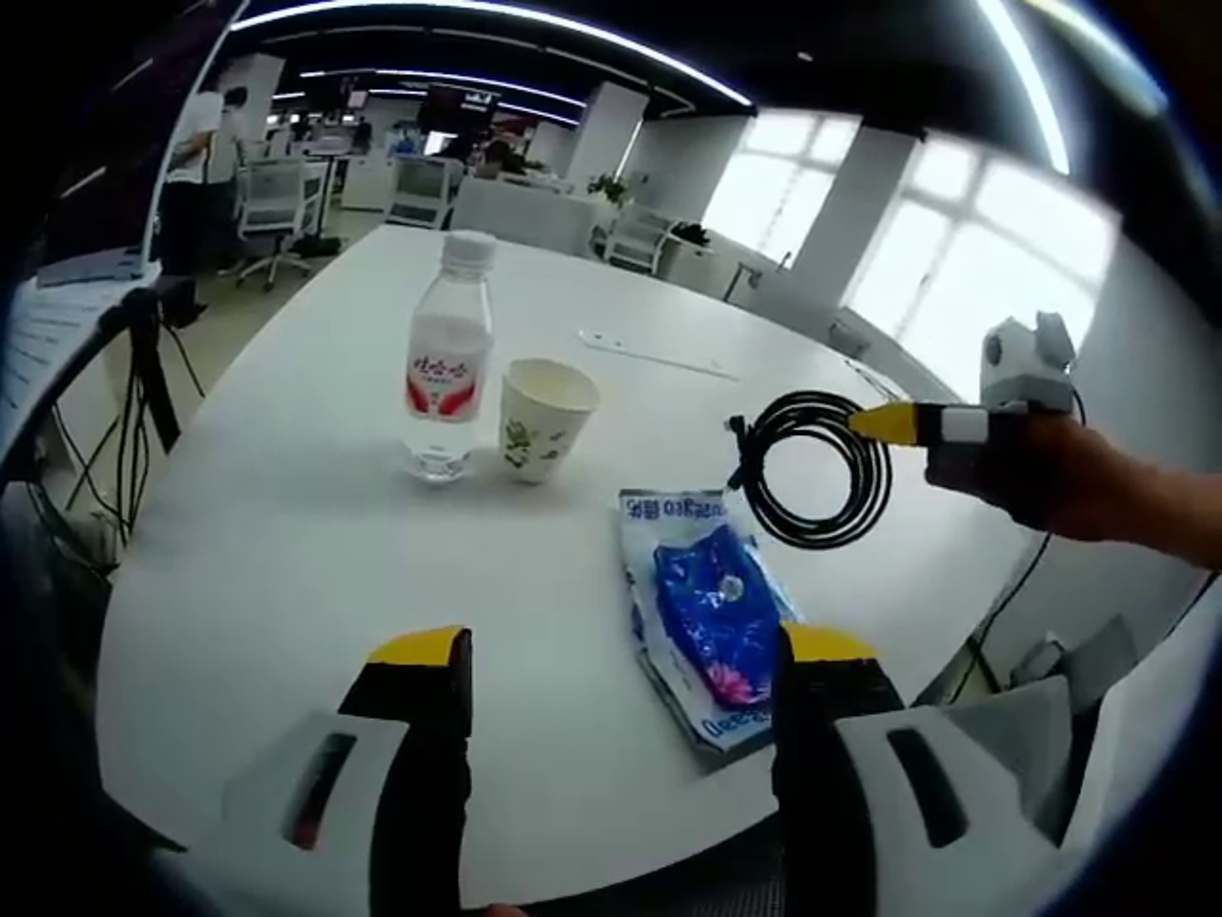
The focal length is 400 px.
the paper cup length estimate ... 93 mm
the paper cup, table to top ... 80 mm
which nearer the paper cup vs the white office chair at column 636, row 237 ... the paper cup
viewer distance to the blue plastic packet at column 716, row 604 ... 263 mm
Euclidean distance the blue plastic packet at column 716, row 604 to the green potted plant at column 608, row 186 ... 3718 mm
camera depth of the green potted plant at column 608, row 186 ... 3005 mm
